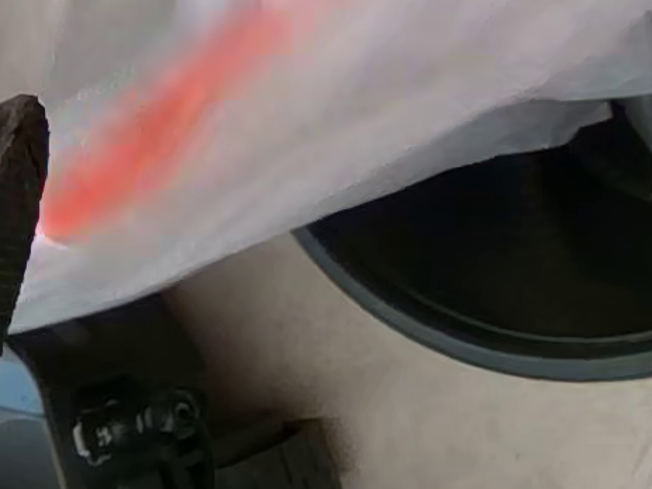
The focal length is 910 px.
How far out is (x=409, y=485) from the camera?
639mm

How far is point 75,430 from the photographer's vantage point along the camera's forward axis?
48.4cm

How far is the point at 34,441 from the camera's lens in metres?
0.48

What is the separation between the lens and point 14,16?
9.11 inches

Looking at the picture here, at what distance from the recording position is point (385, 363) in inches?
25.14

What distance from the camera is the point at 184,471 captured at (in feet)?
1.70

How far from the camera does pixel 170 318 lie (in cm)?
69.6

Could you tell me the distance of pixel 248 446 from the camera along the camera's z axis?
24.05 inches

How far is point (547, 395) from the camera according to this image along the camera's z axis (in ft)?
1.89

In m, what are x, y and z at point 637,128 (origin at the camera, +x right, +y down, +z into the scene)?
(0.182, -0.068, 0.516)
